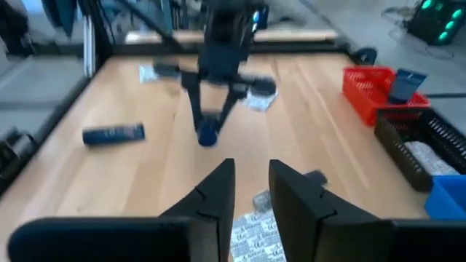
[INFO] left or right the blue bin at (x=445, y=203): right
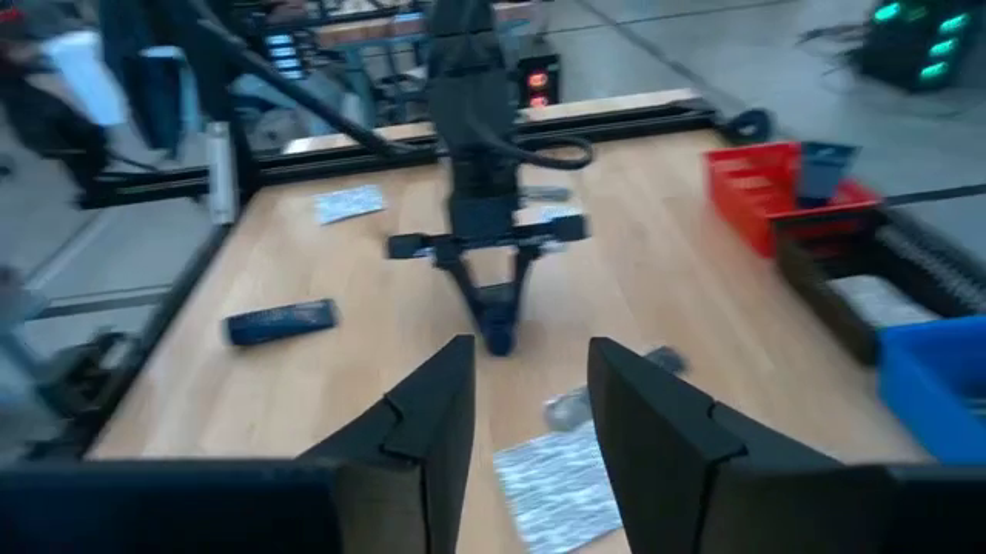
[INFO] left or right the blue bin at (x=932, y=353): right
